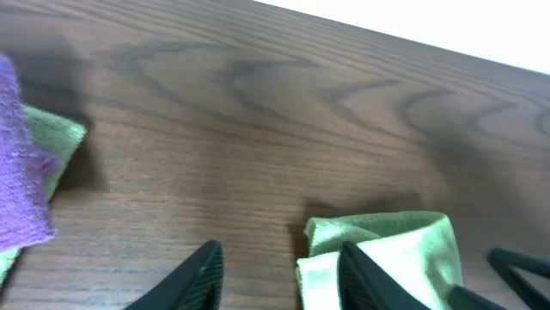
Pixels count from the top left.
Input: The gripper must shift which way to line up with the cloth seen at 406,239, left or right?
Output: Right
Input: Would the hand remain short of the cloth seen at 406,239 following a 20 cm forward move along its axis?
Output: No
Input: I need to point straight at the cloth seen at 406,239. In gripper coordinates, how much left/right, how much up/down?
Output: Right: 10.3 cm; down: 8.5 cm
